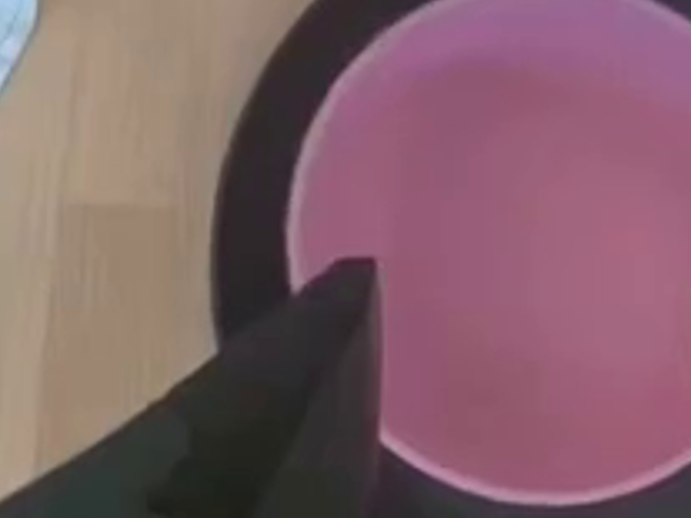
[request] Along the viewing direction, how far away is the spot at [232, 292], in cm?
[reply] The depth is 35.0 cm.
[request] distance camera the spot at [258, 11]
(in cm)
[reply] Estimated at 38.9 cm.
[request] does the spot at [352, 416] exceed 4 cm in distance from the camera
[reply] yes
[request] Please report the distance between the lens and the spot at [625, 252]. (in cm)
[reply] It's about 36.4 cm away.
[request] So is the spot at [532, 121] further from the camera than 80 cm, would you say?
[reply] no
